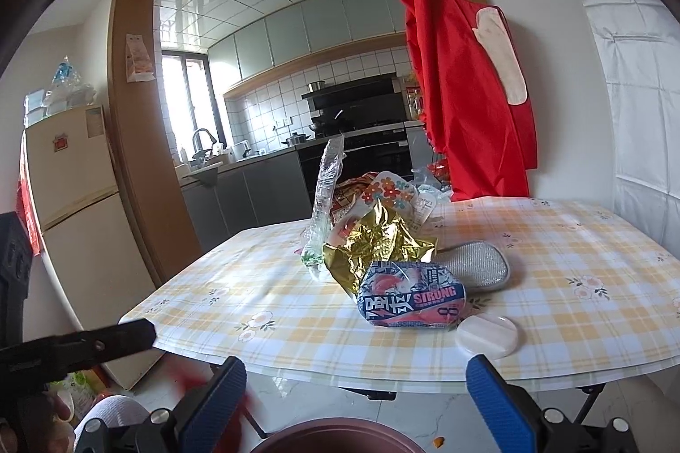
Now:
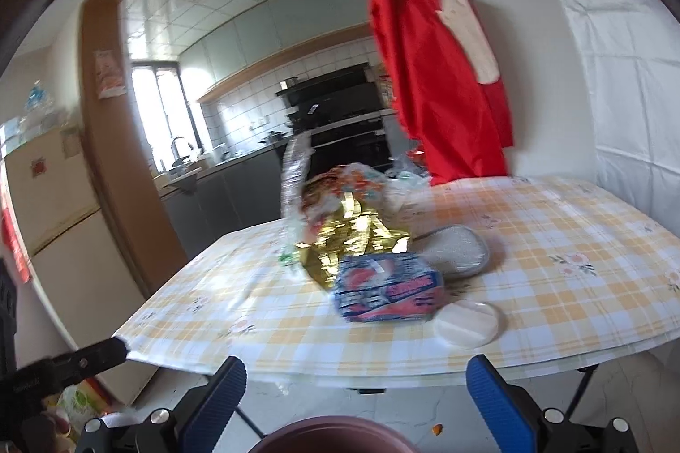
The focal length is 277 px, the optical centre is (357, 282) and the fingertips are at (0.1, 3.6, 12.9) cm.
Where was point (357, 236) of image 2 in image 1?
[385, 242]
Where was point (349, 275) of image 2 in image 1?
[375, 280]
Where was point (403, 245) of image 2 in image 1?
[428, 255]
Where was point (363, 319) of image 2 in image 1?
[387, 324]
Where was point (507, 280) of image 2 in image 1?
[526, 298]
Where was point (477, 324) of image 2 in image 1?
[498, 337]
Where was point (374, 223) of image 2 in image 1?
[401, 232]
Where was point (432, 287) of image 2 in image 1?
[455, 298]
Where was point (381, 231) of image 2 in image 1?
[410, 240]
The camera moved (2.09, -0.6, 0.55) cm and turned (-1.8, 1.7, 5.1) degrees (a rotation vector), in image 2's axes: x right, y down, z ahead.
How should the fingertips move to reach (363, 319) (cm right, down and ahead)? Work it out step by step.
Same point in image 1: (387, 324)
Lens distortion: small
With the camera's turn undone = (387, 324) rotated by (1.8, -1.7, -5.1) degrees = (382, 313)
Disparity in x = 382 - 363 = 19 px
Pixels from centre = 382 - 357 = 25 px
Depth = (focal length * move right - pixels from centre * move ahead) / disparity = (277 * 2.09 - 25 * 0.55) / 19 = (578.93 - 13.75) / 19 = 565.18 / 19 = 29.7 cm
Right of the camera = (x - centre x) * depth / focal length = (363 - 357) * 29.7 / 277 = 0.6 cm
Down from the camera = (y - centre y) * depth / focal length = (319 - 282) * 29.7 / 277 = 4.0 cm
From the fingertips = (right, down, depth) - fingertips = (0.6, 4.0, 29.7) - (0.1, 3.6, 12.9) = (0.5, 0.4, 16.8) cm
If I closed now, would that point be between the fingertips? no
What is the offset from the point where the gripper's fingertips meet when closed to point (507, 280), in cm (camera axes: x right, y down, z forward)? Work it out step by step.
Same point in image 1: (526, 298)
Lens distortion: too large to triangulate
Depth by eye ~ 29.9 cm
Right of the camera ~ 18.1 cm
Down from the camera ~ -0.2 cm
From the fingertips = (right, down, depth) - fingertips = (18.1, -0.2, 29.9) - (0.1, 3.6, 12.9) = (18.0, -3.8, 17.0) cm
If I closed now, would that point be between the fingertips? no
